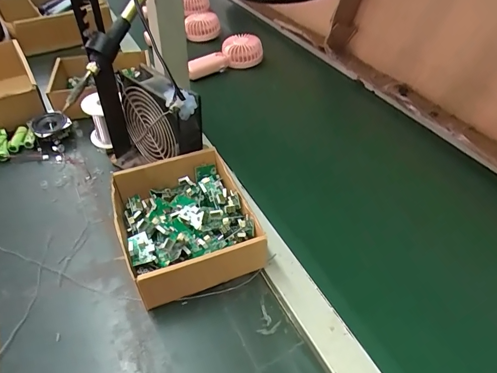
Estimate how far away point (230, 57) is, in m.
0.768
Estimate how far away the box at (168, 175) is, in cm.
43.6
